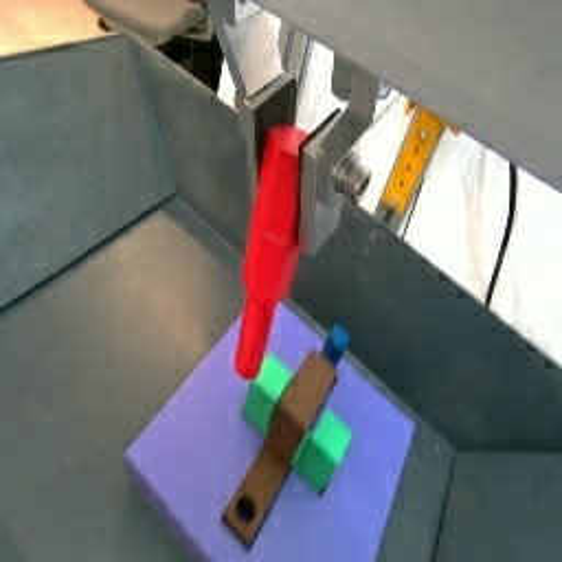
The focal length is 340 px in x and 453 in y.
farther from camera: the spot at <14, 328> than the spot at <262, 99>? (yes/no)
Yes.

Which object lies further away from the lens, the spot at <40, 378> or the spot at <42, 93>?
The spot at <42, 93>.

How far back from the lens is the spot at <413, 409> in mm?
~487 mm.

